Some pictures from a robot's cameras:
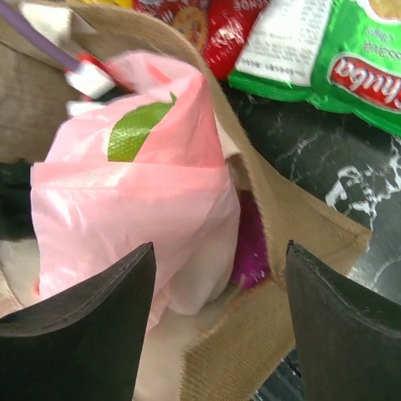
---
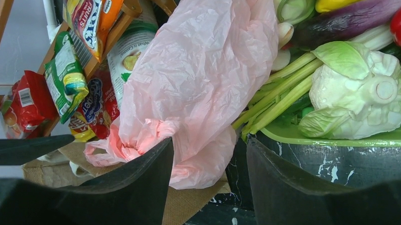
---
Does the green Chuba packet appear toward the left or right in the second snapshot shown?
left
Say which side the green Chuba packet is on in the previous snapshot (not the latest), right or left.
right
